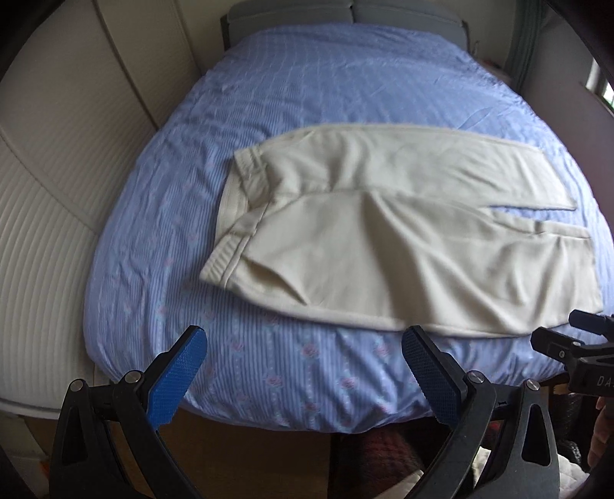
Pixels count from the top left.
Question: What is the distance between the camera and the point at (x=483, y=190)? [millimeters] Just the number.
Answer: 362

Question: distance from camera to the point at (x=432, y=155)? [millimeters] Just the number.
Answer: 406

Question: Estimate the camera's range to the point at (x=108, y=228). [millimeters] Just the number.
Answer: 447

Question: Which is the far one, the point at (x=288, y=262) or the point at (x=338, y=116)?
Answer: point at (x=338, y=116)

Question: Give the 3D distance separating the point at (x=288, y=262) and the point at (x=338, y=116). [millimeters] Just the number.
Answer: 399

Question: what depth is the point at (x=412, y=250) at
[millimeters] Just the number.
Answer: 311

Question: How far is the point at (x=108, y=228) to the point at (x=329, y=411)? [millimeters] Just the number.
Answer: 629

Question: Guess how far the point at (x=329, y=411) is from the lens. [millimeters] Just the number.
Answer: 290

